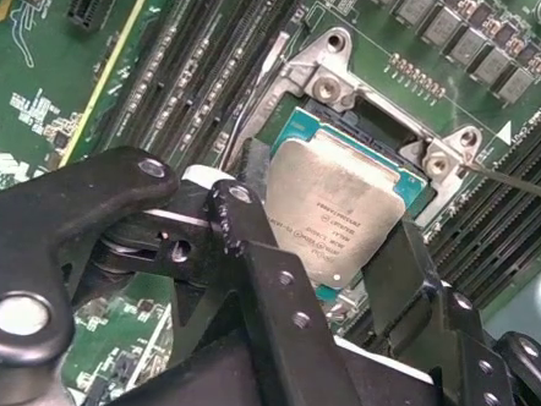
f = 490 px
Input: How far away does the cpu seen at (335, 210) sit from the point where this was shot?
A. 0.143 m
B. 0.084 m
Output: A
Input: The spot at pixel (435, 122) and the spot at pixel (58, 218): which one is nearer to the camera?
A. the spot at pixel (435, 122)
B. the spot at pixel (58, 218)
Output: B
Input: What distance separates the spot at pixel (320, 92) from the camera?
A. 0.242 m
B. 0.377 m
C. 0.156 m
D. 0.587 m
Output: C
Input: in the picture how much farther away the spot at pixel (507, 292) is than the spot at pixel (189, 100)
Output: 0.031 m
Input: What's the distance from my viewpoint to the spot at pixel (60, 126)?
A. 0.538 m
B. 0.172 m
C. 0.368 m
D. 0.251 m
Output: B
